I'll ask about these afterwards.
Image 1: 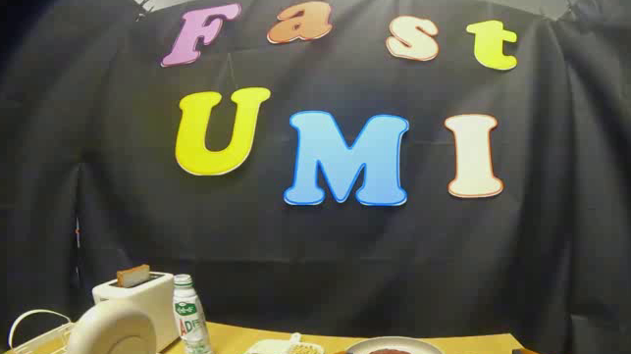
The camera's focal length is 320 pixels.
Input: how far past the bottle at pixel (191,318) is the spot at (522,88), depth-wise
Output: 14.8 inches
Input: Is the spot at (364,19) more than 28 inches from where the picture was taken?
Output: yep
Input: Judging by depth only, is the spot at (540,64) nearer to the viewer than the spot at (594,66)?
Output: nope
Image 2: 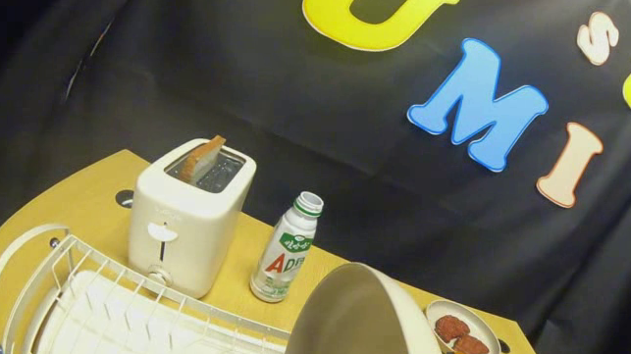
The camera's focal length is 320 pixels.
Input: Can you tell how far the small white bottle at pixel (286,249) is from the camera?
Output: 15.8 inches
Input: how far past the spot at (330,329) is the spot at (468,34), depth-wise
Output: 18.2 inches
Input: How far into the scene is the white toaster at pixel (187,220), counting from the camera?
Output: 13.2 inches
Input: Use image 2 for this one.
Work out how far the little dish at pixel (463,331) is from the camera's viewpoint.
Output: 20.0 inches
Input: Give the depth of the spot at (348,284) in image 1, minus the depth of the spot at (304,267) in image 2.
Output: 8.8 inches
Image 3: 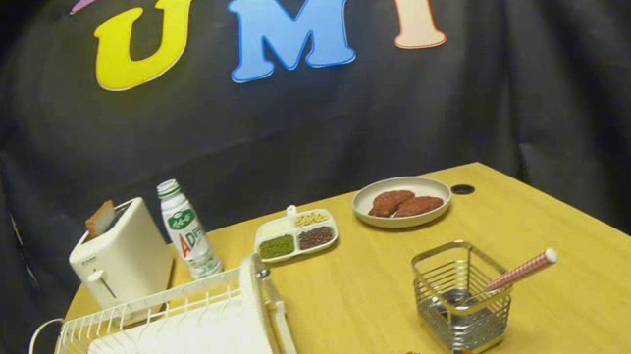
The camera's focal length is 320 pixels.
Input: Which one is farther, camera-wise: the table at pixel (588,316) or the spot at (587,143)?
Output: the spot at (587,143)
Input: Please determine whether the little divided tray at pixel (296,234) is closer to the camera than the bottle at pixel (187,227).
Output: nope
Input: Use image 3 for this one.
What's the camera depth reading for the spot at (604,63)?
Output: 22.5 inches
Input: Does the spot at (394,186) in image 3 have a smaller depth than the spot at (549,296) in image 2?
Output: yep
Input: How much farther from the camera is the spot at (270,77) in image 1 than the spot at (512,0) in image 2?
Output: 14.8 inches
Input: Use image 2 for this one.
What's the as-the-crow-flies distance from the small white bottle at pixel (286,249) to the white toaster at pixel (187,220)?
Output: 5.3 inches
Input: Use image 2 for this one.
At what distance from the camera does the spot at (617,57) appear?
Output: 26.1 inches
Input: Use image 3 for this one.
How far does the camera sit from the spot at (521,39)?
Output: 32.9 inches
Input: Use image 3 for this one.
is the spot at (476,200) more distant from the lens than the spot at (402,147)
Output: nope
